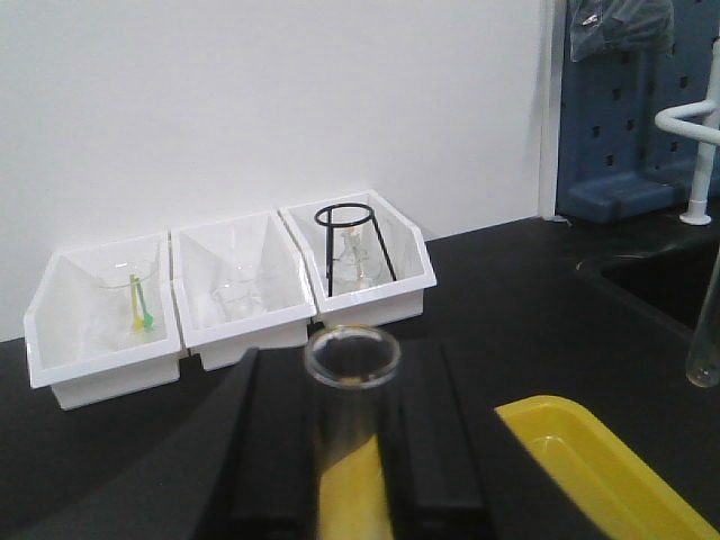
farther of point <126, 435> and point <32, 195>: point <32, 195>
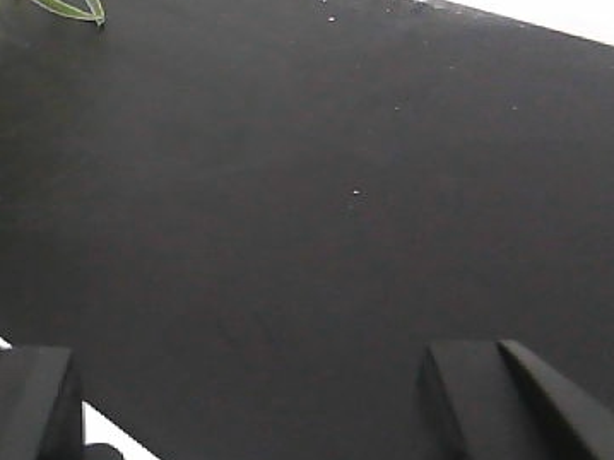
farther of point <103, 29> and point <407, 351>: point <103, 29>
